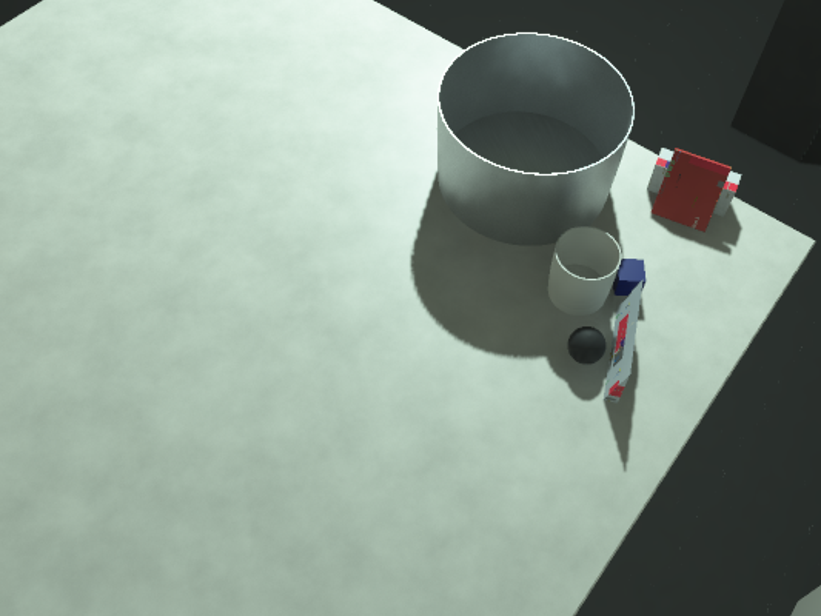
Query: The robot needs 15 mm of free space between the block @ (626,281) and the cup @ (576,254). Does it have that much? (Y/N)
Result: N.
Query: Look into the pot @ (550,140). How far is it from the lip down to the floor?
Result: 128 mm.
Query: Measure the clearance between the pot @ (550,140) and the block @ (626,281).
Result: 67 mm.
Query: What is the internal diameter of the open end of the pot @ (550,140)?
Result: 226 mm.
